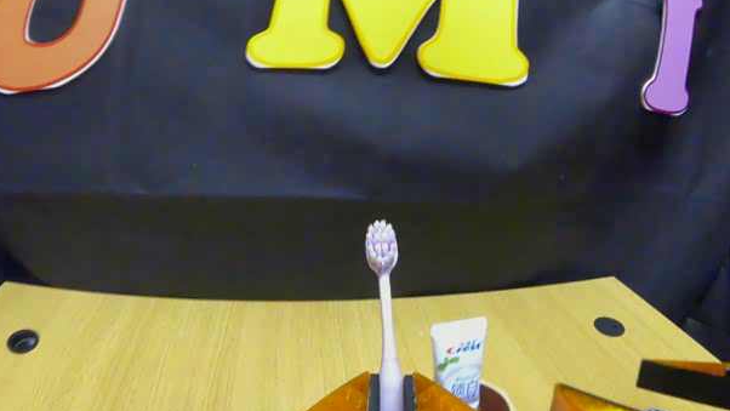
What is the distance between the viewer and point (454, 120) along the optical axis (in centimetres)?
46.6

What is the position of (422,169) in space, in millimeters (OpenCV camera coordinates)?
(73, -53, 483)

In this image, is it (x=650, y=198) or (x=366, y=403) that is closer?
(x=366, y=403)

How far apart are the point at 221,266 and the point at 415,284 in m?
0.29

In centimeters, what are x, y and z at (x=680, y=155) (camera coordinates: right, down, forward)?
(59.0, -11.4, 53.9)

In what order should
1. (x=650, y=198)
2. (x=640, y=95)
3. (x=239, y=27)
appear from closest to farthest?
(x=239, y=27) → (x=640, y=95) → (x=650, y=198)

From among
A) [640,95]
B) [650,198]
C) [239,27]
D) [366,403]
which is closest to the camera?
[366,403]

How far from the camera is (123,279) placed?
0.49 meters

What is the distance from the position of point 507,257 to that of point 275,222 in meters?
0.35

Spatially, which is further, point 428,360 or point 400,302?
point 400,302

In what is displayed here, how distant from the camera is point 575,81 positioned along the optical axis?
1.510 ft

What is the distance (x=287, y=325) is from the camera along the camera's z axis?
49.7 cm

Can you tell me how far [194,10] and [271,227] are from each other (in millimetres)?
334

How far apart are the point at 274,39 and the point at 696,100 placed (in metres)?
0.73

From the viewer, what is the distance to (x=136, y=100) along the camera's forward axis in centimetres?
40.1

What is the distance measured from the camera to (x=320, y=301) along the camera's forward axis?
560 mm

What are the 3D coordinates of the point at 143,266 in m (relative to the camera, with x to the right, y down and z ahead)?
(-0.322, 0.096, 0.484)

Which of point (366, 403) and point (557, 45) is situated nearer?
point (366, 403)

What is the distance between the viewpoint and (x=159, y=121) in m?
0.42

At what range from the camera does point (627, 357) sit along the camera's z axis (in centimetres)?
42.4

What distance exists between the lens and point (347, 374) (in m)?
0.42

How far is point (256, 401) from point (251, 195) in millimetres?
278

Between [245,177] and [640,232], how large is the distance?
69.3 cm
